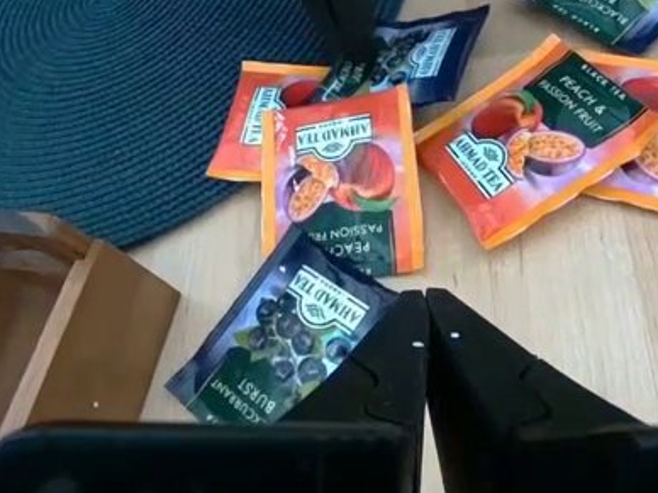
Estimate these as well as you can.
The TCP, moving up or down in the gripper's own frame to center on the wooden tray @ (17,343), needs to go 6.5 centimetres down.
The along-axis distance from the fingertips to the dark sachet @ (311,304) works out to 8.1 centimetres.
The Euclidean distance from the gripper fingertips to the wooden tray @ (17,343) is 19.0 centimetres.
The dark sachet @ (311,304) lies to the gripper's left.
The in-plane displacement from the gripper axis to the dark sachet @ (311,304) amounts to 3.3 centimetres to the left and 4.0 centimetres down.
